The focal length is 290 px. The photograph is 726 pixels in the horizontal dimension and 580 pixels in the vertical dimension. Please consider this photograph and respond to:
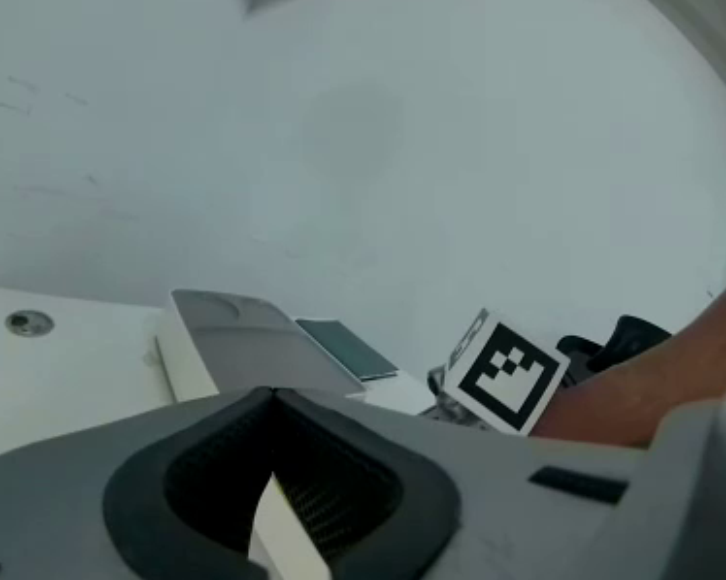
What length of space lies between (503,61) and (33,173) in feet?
4.035

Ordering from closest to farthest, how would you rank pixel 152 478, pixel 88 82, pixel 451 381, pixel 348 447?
1. pixel 152 478
2. pixel 348 447
3. pixel 451 381
4. pixel 88 82

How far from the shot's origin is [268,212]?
0.794m

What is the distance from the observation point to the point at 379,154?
79.3 cm

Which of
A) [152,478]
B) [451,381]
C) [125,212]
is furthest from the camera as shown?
[125,212]

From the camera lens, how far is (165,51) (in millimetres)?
404

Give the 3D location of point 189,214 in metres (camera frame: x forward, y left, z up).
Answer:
(0.763, 0.522, 0.227)

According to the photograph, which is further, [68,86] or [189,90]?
[189,90]

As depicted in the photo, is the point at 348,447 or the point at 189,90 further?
the point at 189,90

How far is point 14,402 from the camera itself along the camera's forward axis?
149 mm

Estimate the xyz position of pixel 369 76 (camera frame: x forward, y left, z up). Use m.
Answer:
(0.740, -0.055, 0.614)

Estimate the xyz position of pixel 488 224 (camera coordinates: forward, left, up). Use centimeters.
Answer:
(87.0, -37.5, 18.4)

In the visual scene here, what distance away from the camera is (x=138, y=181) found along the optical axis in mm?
511

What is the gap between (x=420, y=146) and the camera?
0.801 metres

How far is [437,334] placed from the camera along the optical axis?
927 mm

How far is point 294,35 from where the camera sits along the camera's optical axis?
68.1 cm

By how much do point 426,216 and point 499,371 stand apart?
2.342 ft

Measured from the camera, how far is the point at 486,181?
842mm

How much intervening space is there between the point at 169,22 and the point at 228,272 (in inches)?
27.22

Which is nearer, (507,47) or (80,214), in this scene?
(80,214)

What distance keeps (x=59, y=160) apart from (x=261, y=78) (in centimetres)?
63.9

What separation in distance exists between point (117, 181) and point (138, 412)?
0.496m

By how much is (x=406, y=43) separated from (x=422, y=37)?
57mm
